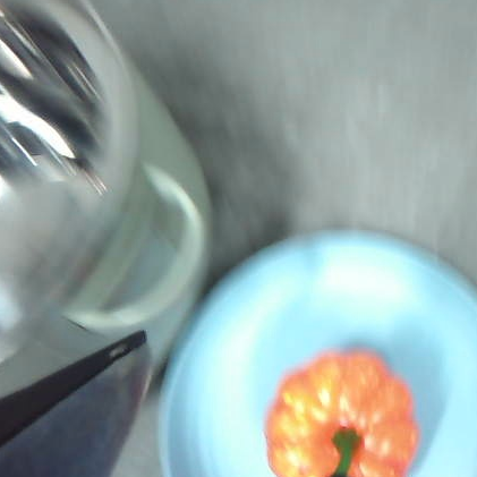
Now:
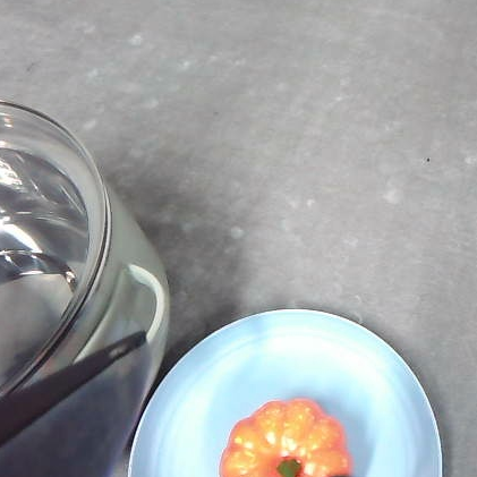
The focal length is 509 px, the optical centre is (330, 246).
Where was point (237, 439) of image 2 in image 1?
[286, 396]
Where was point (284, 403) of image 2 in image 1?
[343, 361]
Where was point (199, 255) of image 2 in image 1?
[246, 161]
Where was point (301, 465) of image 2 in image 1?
[362, 438]
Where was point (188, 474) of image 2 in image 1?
[229, 417]
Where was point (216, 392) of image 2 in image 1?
[263, 327]
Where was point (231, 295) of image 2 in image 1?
[282, 212]
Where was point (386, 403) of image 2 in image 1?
[464, 359]
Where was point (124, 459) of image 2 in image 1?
[156, 396]
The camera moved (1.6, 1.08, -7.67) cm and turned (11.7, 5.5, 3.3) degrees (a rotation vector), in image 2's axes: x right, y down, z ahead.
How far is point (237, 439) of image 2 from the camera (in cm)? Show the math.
In image 1: (286, 396)
Lens distortion: small
Corrected for the turn = (286, 396) rotated by (-11.7, -5.5, -3.3) degrees = (243, 525)
Disparity in y = 525 - 439 = 86 px
Pixels from centre = 525 - 246 = 279 px
Depth = (focal length * move down - pixels from centre * move ahead) / disparity = (509 * 1.08 - 279 * (-7.67)) / 86 = (549.72 - (-2139.93)) / 86 = 2689.65 / 86 = 31.3 cm
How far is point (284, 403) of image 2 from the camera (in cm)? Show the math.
In image 1: (343, 361)
Lens distortion: small
Corrected for the turn = (343, 361) rotated by (-11.7, -5.5, -3.3) degrees = (303, 478)
Disparity in y = 478 - 403 = 75 px
Pixels from centre = 478 - 246 = 232 px
Depth = (focal length * move down - pixels from centre * move ahead) / disparity = (509 * 1.08 - 232 * (-7.67)) / 75 = (549.72 - (-1779.44)) / 75 = 2329.16 / 75 = 31.1 cm
